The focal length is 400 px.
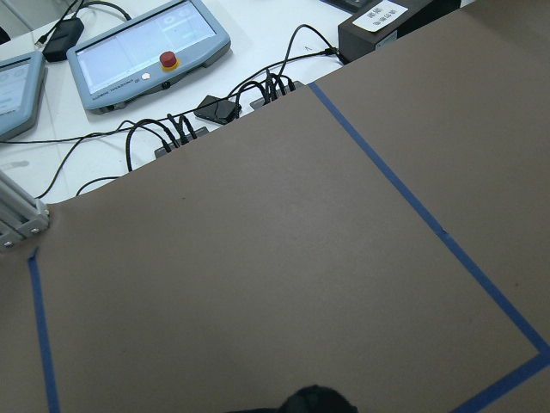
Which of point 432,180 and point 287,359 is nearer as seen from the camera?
point 287,359

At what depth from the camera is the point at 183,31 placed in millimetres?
790

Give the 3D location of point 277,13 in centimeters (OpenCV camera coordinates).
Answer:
(0.2, -39.8, 82.5)

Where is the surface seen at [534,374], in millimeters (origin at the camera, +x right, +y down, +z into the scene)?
(205, 135, 314)

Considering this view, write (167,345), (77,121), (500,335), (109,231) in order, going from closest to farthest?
(500,335) → (167,345) → (109,231) → (77,121)

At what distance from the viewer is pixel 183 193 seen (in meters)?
0.475

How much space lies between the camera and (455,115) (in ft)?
1.533

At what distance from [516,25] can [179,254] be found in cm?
52.9

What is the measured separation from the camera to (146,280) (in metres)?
0.419

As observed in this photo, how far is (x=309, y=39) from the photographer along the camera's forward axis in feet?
2.498

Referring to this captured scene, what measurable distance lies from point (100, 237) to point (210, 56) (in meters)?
0.428

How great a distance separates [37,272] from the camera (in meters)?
0.447

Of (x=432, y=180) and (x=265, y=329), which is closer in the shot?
(x=265, y=329)

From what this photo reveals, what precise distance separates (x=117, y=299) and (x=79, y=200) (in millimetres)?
152

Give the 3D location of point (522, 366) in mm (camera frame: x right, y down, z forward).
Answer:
(198, 130, 319)

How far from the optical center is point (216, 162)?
0.492 m

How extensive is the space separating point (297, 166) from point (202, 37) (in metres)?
0.443

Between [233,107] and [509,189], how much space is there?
437mm

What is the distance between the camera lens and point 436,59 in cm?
52.2

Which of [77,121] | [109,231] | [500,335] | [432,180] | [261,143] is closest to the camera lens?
[500,335]

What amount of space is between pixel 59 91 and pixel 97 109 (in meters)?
0.129

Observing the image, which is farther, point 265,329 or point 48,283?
point 48,283

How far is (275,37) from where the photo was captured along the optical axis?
0.781m
